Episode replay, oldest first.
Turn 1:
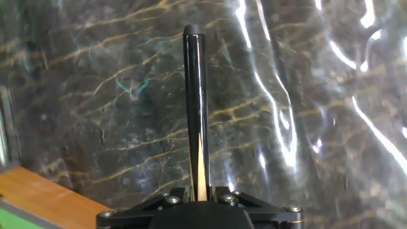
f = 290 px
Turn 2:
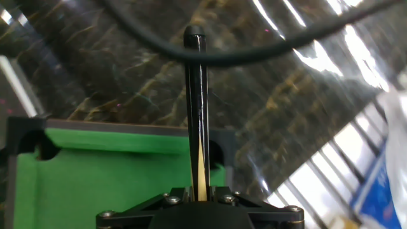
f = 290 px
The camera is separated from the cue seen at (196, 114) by 6.0 inches.
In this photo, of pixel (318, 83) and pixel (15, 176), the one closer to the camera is pixel (15, 176).
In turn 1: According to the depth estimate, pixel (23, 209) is 11.1 inches from the camera.
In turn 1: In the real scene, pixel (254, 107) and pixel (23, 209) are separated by 10.3 inches, point to point.
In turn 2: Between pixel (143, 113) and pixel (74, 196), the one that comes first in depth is pixel (74, 196).
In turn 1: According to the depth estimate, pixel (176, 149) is 13.6 inches from the camera.
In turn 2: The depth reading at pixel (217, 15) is 14.8 inches.
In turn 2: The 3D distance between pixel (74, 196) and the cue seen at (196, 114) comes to 8.8 inches.
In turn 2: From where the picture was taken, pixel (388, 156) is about 14.3 inches away.
